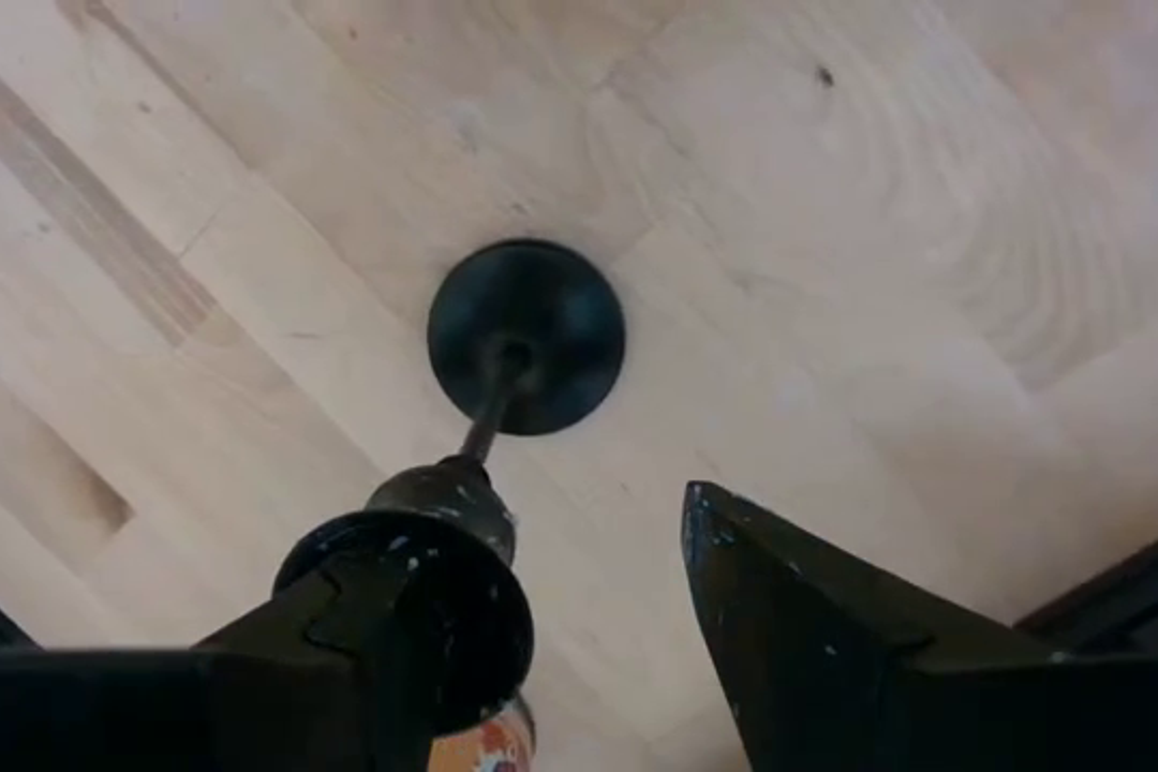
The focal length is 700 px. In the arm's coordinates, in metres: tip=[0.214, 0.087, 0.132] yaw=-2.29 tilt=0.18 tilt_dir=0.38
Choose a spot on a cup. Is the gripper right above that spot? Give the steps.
Cup: pixel (419, 577)
Spot straight below the gripper: (598, 340)
Error right in the image ≈ -0.014 m
Error up in the image ≈ 0.008 m, ignoring height (the point only appears below the landing spot because of the viewpoint)
Image right, in the arm's axes = (cos(yaw), sin(yaw)) = (cos(-2.29), sin(-2.29)) = (-0.659, -0.752)
Image up, in the arm's axes = (-sin(yaw), cos(yaw)) = (0.752, -0.659)
Move = error right × image right + error up × image up = -0.014 × (-0.659, -0.752) + 0.008 × (0.752, -0.659) = (0.015, 0.005) m
Goal = tip + move = (0.214, 0.087) + (0.015, 0.005) = (0.229, 0.092) m
Distance to move = √(0.015² + 0.005²) = 0.016 m
Lined up (within 0.02 m)? 0.016 < 0.02, so yes
